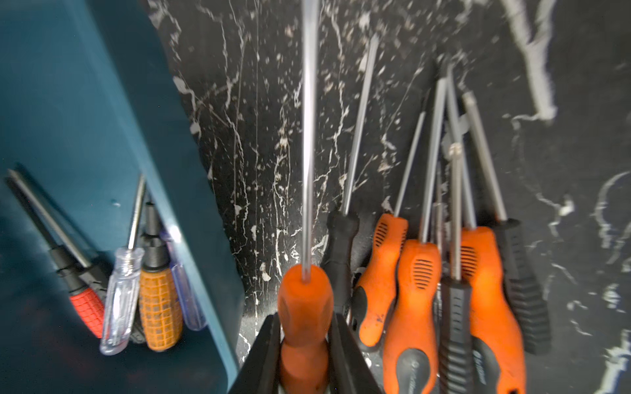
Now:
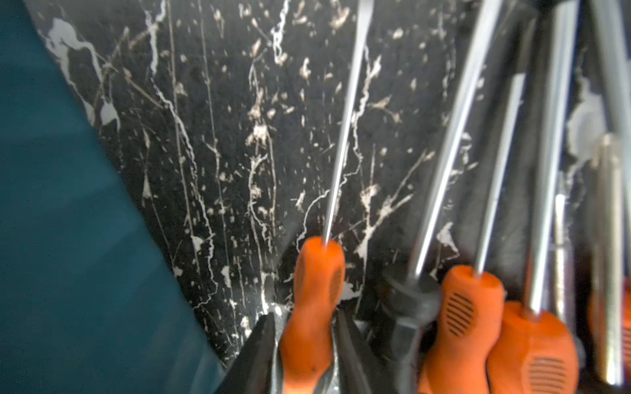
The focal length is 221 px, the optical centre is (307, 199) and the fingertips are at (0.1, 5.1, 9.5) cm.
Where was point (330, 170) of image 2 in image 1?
[322, 164]
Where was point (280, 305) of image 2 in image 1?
[287, 253]
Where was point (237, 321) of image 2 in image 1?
[257, 266]
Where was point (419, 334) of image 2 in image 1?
[348, 244]
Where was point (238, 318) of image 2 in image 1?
[258, 264]
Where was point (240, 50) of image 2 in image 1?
[276, 99]
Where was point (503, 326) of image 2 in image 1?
[404, 243]
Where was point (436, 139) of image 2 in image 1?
[378, 149]
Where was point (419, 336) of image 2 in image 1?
[349, 245]
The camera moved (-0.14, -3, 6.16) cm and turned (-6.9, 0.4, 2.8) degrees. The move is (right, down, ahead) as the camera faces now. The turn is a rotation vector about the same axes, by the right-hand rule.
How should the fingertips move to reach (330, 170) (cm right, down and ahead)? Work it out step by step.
Match in image 1: (322, 164)
Lens distortion: small, but non-square pixels can throw off triangulation
Estimated depth ~ 8.5 cm
Right of the camera = (x - centre x) * depth / focal length = (330 - 307) * 8.5 / 221 = 0.9 cm
Down from the camera = (y - centre y) * depth / focal length = (170 - 199) * 8.5 / 221 = -1.1 cm
From the fingertips = (right, down, depth) - fingertips = (0.9, -1.1, 8.5) - (0.1, 5.1, 9.5) = (0.8, -6.2, -1.0) cm
Would closing now pinch that exact spot? no
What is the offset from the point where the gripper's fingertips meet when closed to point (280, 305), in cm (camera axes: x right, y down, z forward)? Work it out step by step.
Match in image 1: (287, 253)
Lens distortion: small
Corrected for the turn = (287, 253) rotated by (6.9, -0.4, -2.8) degrees = (288, 226)
Parallax in y = 226 - 305 = -79 px
Pixels from centre = 226 - 199 = 27 px
Depth = (focal length * move down - pixels from centre * move ahead) / parallax = (221 * (-3) - 27 * 6.16) / (-79) = (-663 - 166.32) / (-79) = -829.32 / (-79) = 10.5 cm
Right of the camera ~ -1.2 cm
Down from the camera ~ 4.7 cm
From the fingertips = (right, down, depth) - fingertips = (-1.2, 4.7, 10.5) - (0.1, 5.1, 9.5) = (-1.3, -0.4, 1.0) cm
Would closing now pinch that exact spot? maybe
